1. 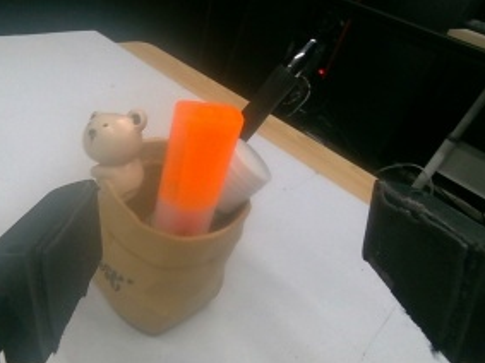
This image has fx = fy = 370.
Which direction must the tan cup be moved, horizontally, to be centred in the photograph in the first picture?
Right
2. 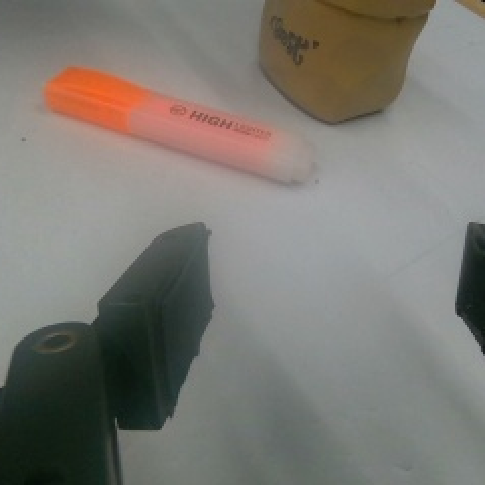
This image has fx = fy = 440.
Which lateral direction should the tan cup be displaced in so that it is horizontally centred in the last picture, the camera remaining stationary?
Left
